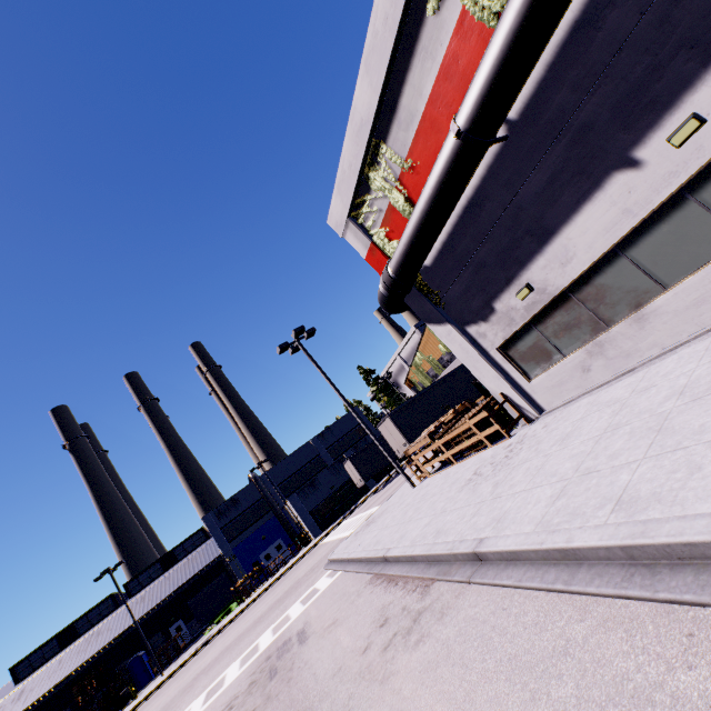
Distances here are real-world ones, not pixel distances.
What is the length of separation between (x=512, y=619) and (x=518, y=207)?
28.8ft

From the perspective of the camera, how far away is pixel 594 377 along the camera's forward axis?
383 inches

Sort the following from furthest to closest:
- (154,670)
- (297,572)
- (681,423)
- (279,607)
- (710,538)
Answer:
(154,670), (297,572), (279,607), (681,423), (710,538)

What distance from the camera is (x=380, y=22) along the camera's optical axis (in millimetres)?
9289

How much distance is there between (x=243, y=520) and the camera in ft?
142

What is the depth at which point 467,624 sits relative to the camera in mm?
4875

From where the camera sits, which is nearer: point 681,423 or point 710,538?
point 710,538

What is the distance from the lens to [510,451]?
32.6 feet

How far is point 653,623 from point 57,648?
62.5 metres

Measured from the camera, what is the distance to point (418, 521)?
10758 mm

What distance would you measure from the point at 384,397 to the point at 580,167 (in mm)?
43897

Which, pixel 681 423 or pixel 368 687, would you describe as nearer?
pixel 681 423

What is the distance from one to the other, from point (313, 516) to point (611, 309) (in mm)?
36221

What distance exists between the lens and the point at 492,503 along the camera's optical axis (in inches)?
290

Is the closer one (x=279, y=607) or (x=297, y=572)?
(x=279, y=607)

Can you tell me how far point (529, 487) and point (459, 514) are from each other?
2255 millimetres

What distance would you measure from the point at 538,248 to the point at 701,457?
670 centimetres

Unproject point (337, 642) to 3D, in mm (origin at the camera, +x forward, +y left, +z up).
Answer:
(7871, 406, -6358)

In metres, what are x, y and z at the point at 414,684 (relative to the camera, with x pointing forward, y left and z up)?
(4.58, -0.77, -4.24)

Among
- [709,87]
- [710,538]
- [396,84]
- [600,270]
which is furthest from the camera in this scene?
[396,84]

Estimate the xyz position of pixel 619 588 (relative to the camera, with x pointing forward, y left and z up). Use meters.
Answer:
(3.43, -2.55, -2.25)

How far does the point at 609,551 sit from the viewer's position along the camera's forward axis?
12.4 ft

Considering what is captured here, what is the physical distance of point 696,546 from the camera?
302 cm
